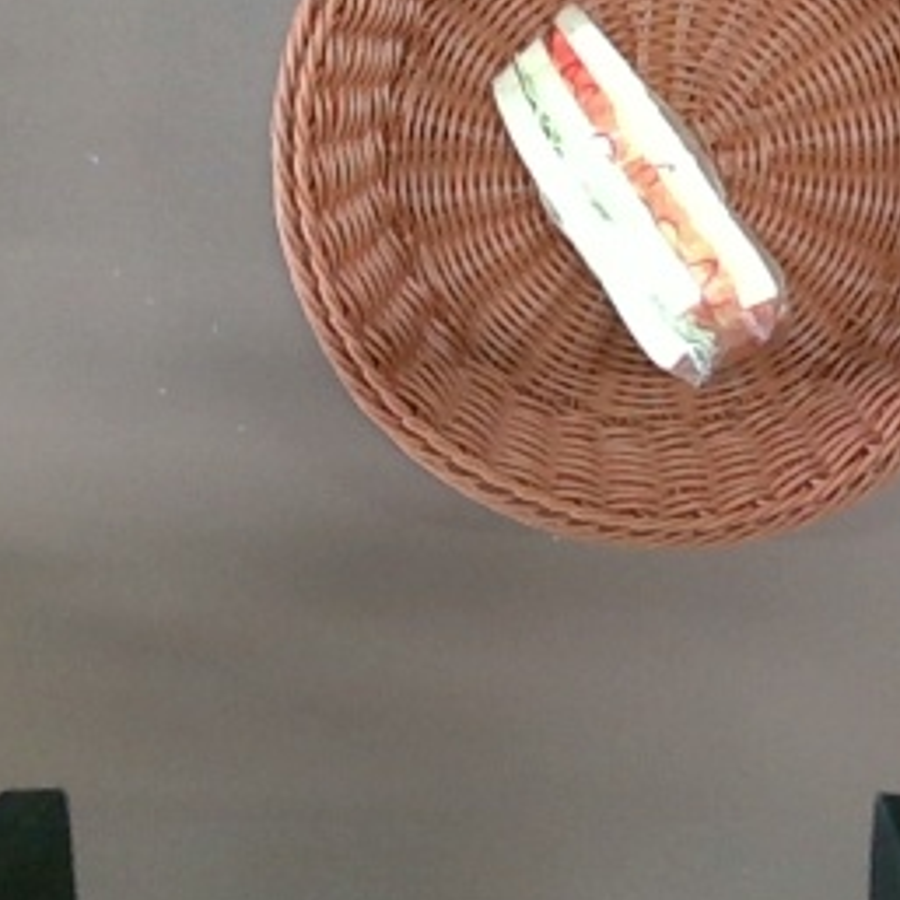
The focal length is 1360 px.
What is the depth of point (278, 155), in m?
0.502
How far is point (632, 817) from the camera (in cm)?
62.0
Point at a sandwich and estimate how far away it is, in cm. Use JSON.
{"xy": [635, 190], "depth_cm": 47.1}
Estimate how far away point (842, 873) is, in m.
0.625
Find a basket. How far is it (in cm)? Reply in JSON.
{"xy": [397, 85], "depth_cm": 53.7}
